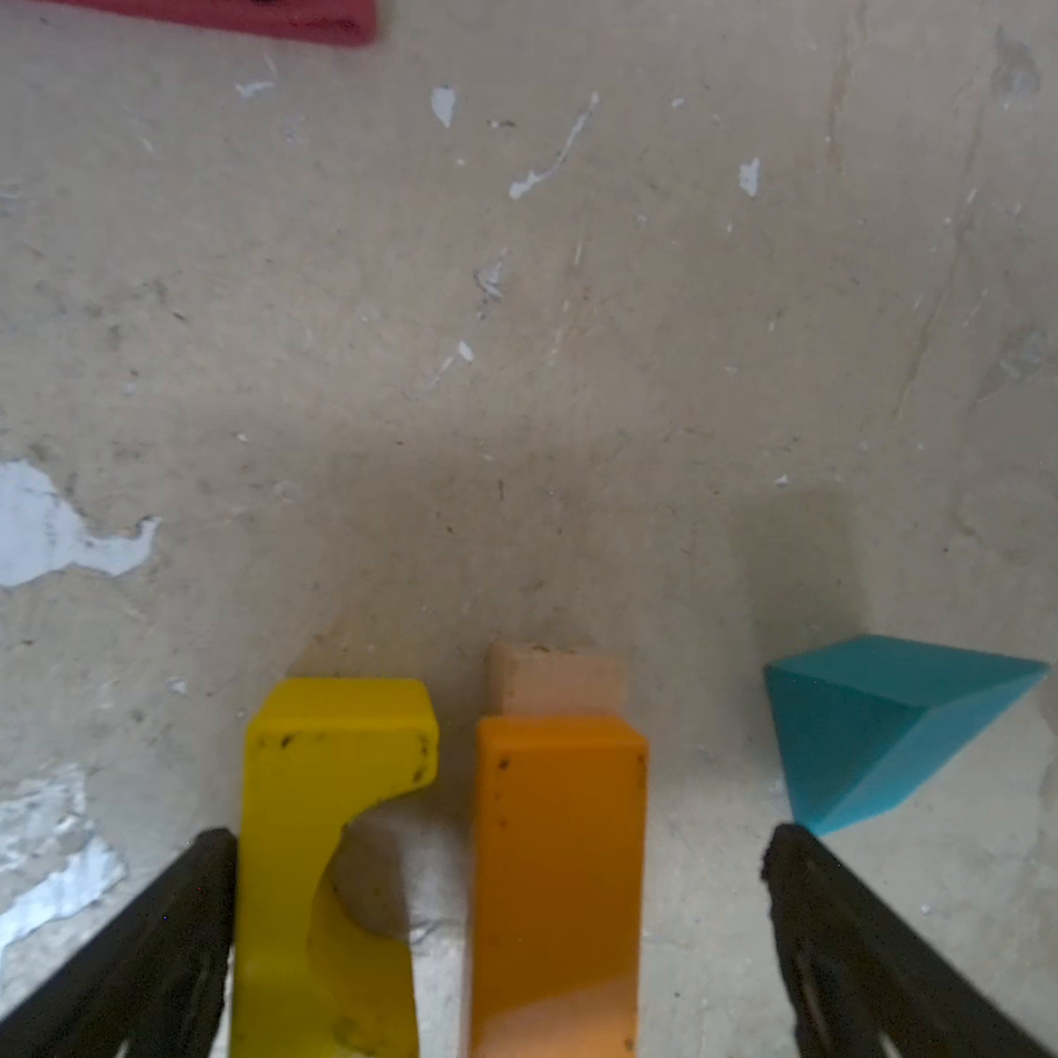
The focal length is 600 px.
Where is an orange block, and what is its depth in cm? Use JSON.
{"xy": [563, 769], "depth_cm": 9.5}
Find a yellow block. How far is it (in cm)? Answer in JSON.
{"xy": [339, 751], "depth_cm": 9.1}
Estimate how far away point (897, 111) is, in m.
0.148
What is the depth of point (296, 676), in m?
0.117
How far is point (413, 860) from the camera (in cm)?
12.0
